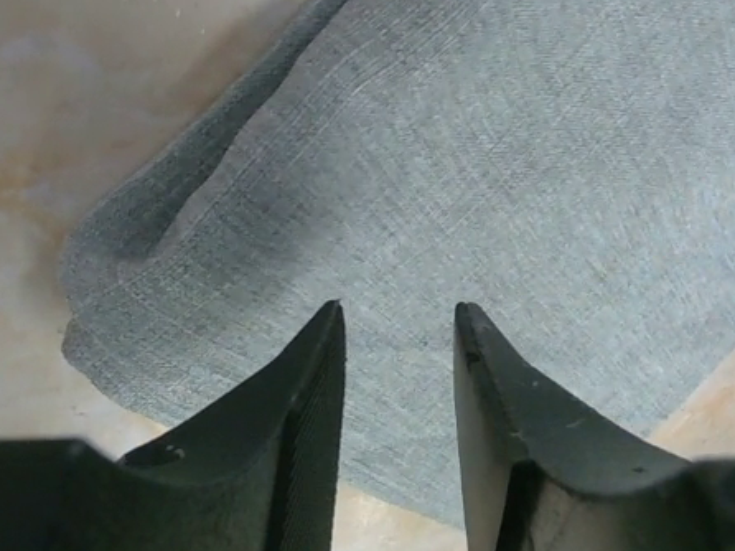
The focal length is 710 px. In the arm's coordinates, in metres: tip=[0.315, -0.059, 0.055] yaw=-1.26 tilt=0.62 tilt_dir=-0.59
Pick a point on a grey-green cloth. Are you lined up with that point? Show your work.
Grey-green cloth: at (595, 96)
Going straight down, the gripper lands at: (325, 241)
Offset right in the picture ≈ 0.083 m
Offset up in the picture ≈ 0.025 m
Picture right, in the arm's axes = (cos(yaw), sin(yaw)) = (cos(-1.26), sin(-1.26)) = (0.306, -0.952)
Picture up, in the arm's axes = (-sin(yaw), cos(yaw)) = (0.952, 0.306)
Move = offset right · picture right + offset up · picture up = 0.083 · (0.306, -0.952) + 0.025 · (0.952, 0.306) = (0.049, -0.071) m
Target = tip + move = (0.315, -0.059) + (0.049, -0.071) = (0.364, -0.130) m
Length of the move = √(0.049² + (-0.071)²) = 0.086 m
Lined up (within 0.02 m)? 0.086 ≥ 0.02, so no
